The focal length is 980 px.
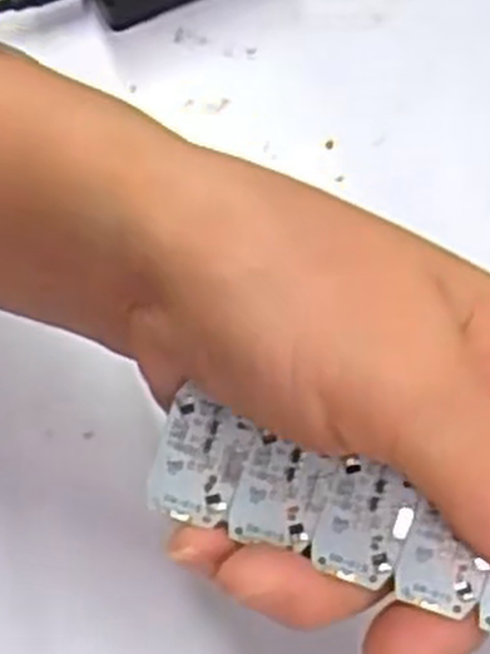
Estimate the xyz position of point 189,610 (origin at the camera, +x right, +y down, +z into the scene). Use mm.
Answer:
(-15, 79, 271)

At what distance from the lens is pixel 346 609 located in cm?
20.2

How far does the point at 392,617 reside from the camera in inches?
7.75

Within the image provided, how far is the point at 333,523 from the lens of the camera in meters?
0.200

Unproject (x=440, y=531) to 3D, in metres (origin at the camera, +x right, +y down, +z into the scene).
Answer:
(0.040, 0.042, 0.198)

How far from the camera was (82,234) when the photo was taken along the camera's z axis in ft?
0.672

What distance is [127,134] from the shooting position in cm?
20.4

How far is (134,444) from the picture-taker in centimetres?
30.2

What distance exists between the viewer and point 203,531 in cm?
20.2

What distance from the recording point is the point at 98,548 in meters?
0.287

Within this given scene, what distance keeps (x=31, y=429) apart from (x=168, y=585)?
71 mm

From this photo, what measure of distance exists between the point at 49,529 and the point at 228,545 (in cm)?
10.8

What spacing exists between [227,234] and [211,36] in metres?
0.237

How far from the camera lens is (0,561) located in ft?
0.950

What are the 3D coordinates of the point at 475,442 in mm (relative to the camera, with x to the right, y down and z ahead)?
(42, 21, 173)

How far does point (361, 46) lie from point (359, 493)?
0.244 meters

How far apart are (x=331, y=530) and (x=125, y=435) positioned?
0.390ft
